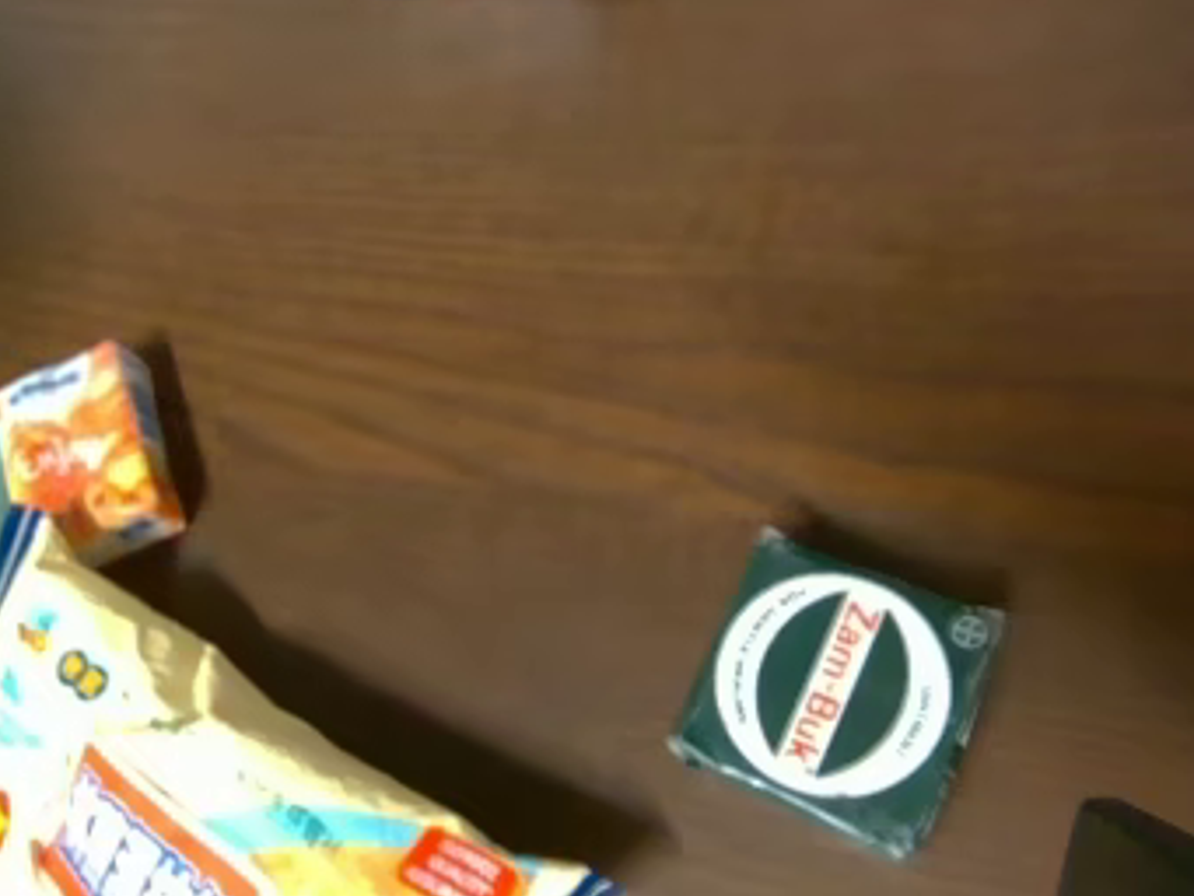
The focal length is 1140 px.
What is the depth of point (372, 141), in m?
0.42
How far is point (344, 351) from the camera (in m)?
0.40
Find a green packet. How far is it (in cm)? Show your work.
Position in the image: (835, 694)
Edge pixels: (719, 642), (966, 741)
Span in the image = sqrt((966 - 719)^2 + (741 - 642)^2) = 266 px
Real span ≈ 6.2 cm
Depth = focal length * real span / span in the image = 1140 * 6.2 / 266 = 26.6 cm
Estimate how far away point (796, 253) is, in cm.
34.7
